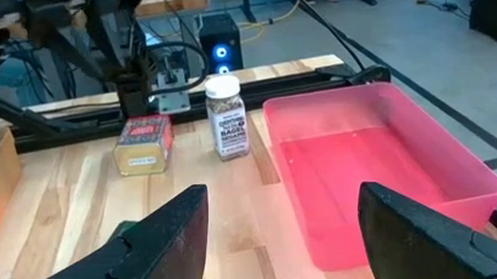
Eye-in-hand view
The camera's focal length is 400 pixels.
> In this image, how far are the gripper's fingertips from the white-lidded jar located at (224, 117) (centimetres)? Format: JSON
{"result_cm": 42}
